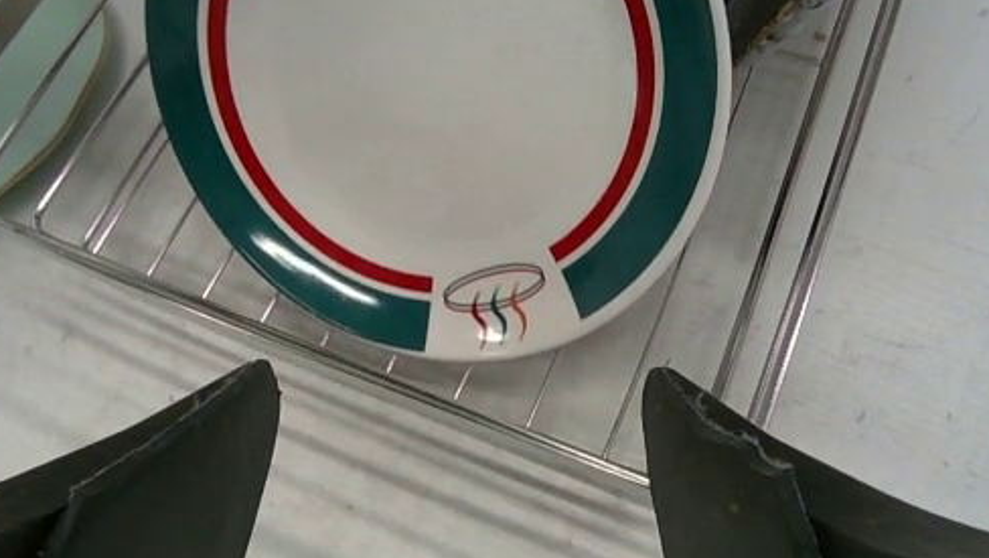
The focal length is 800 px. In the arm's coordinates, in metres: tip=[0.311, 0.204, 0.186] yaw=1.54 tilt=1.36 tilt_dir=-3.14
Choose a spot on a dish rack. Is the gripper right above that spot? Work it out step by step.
Dish rack: at (110, 205)
Going straight down, the gripper lands at: (547, 544)
Offset right in the picture ~ -0.211 m
Offset up in the picture ~ 0.163 m
Picture right, in the arm's axes = (cos(yaw), sin(yaw)) = (cos(1.54), sin(1.54)) = (0.031, 1.000)
Picture up, in the arm's axes = (-sin(yaw), cos(yaw)) = (-1.000, 0.031)
Move = offset right * picture right + offset up * picture up = -0.211 * (0.031, 1.000) + 0.163 * (-1.000, 0.031) = (-0.170, -0.206) m
Goal = tip + move = (0.311, 0.204) + (-0.170, -0.206) = (0.141, -0.002) m
Distance to move = sqrt((-0.170)**2 + (-0.206)**2) = 0.267 m
Lined up (within 0.02 m)? 0.267 >= 0.02, so no
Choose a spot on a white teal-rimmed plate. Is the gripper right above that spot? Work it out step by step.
White teal-rimmed plate: at (442, 67)
Going straight down, the gripper lands at: (547, 544)
Offset right in the picture ~ -0.022 m
Offset up in the picture ~ 0.140 m
Picture right, in the arm's axes = (cos(yaw), sin(yaw)) = (cos(1.54), sin(1.54)) = (0.031, 1.000)
Picture up, in the arm's axes = (-sin(yaw), cos(yaw)) = (-1.000, 0.031)
Move = offset right * picture right + offset up * picture up = -0.022 * (0.031, 1.000) + 0.140 * (-1.000, 0.031) = (-0.141, -0.018) m
Goal = tip + move = (0.311, 0.204) + (-0.141, -0.018) = (0.170, 0.186) m
Distance to move = sqrt((-0.141)**2 + (-0.018)**2) = 0.142 m
Lined up (within 0.02 m)? 0.142 >= 0.02, so no
